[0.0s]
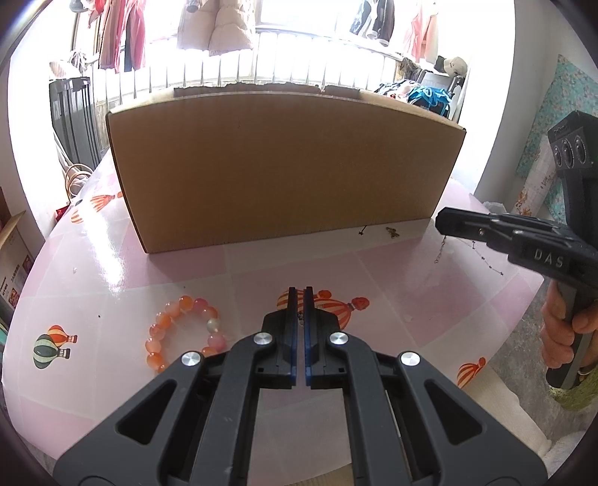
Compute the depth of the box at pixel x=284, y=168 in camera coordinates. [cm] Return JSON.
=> {"estimate_cm": 14.4}
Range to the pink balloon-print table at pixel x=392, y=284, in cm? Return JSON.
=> {"estimate_cm": 16.0}
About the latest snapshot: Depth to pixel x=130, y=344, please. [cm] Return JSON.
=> {"estimate_cm": 9.9}
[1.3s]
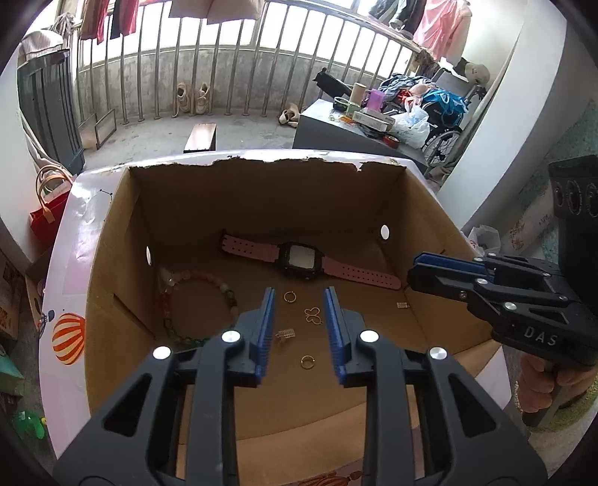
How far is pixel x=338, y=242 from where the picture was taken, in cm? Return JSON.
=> {"estimate_cm": 28.5}
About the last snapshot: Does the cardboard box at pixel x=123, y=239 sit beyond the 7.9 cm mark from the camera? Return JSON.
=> {"estimate": true}
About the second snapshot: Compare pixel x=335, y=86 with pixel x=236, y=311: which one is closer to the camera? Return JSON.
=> {"estimate": "pixel x=236, y=311"}
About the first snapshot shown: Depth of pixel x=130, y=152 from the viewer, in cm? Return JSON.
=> {"estimate_cm": 10.1}
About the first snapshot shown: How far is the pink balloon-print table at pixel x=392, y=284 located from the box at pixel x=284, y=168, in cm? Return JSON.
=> {"estimate_cm": 11.4}
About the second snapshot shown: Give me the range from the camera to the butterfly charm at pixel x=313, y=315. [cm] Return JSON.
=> {"estimate_cm": 22.1}
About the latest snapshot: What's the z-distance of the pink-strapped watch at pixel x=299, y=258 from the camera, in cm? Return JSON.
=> {"estimate_cm": 24.5}
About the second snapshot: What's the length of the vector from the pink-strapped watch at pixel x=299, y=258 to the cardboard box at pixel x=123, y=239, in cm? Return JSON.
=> {"estimate_cm": 17.2}
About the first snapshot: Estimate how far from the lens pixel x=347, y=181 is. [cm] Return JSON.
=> {"estimate_cm": 16.6}
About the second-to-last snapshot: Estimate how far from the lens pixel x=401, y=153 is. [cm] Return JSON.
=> {"estimate_cm": 16.1}
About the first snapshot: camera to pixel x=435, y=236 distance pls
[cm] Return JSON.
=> {"estimate_cm": 21.4}
